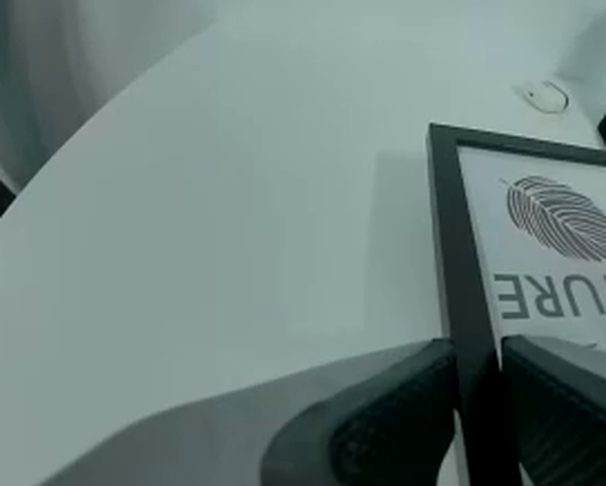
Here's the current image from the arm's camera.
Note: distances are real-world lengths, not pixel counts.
distance pixel (589,197) and pixel (157,130)
Answer: 32.5 cm
Tell me how far into the scene pixel (157,130) sits, measured from the camera.
Answer: 29.0 cm
What's the as-the-crow-flies distance from pixel (277,192) to pixel (526,210)?
Answer: 16.2 cm
Please tell me the depth of pixel (567,125) as seen from the camera.
Answer: 28.0 cm
